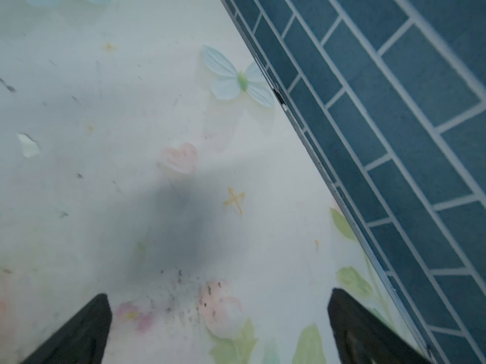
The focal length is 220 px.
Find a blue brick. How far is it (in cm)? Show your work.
Location: (432, 82)
Edges: (398, 40), (457, 114)
Size in pixels = √((457 − 398)² + (114 − 40)²) = 95 px
True size ≈ 8.5 cm
Depth = focal length × true size / size in pixels = 220 × 8.5 / 95 = 19.7 cm
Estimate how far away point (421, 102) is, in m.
0.22
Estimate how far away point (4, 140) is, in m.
0.19
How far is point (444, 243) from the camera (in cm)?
23.1
